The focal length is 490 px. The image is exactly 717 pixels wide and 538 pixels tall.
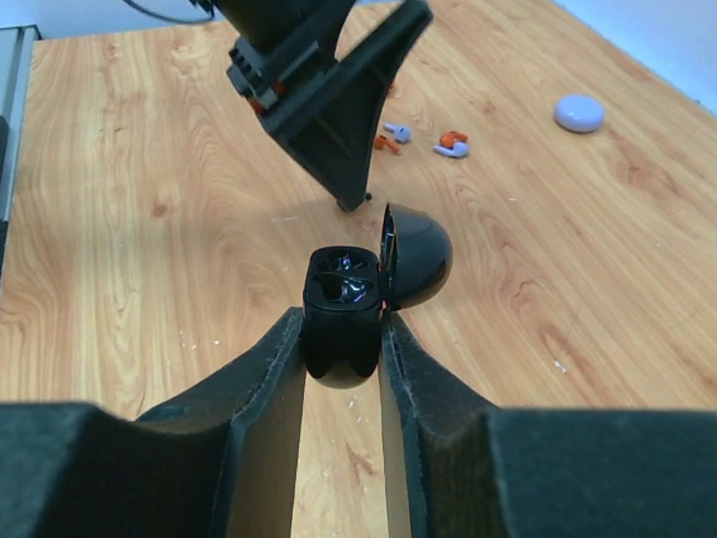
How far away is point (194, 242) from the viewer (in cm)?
38.9

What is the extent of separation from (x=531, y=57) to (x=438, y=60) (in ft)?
0.40

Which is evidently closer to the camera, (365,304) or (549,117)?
(365,304)

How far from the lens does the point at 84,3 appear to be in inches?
23.62

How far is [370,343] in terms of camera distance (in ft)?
0.40

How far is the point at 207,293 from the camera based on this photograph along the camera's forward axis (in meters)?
0.36

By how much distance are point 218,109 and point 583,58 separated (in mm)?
454

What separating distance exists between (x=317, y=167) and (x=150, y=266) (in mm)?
171

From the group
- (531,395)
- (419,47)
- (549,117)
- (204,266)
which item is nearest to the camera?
(531,395)

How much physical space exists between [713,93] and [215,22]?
0.62 m

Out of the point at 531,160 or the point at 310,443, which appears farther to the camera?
the point at 531,160

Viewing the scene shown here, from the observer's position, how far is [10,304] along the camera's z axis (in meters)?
0.35

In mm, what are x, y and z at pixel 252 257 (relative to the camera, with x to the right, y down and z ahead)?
(-81, -9, 381)

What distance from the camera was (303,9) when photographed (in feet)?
0.80

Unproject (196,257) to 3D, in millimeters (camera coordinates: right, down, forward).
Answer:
(-124, -9, 379)

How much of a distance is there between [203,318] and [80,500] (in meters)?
0.32

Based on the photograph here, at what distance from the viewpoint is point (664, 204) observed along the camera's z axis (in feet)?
1.44

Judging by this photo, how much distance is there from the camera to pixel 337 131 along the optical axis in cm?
27.0

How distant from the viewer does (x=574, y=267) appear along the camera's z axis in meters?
0.39

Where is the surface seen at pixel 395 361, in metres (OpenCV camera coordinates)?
(0.008, 0.019, 0.103)

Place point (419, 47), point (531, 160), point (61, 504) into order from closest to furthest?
1. point (61, 504)
2. point (531, 160)
3. point (419, 47)

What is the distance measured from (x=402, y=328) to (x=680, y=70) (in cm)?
65.9

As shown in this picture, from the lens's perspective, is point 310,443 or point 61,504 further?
point 310,443
